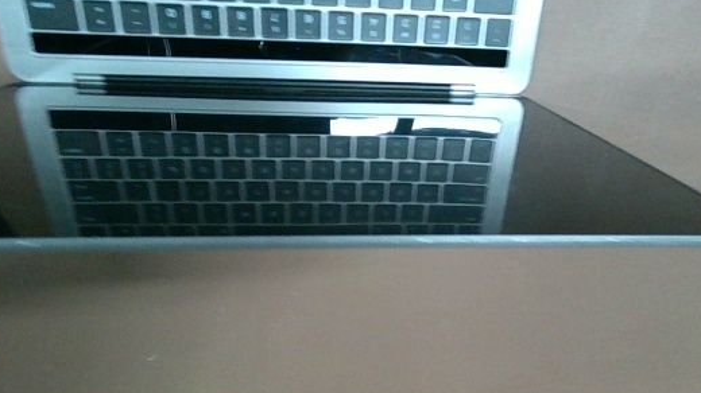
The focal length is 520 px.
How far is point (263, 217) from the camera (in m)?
0.164
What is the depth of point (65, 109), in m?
0.263
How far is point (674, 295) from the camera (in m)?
0.423
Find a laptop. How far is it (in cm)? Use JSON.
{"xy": [237, 72], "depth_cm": 30.3}
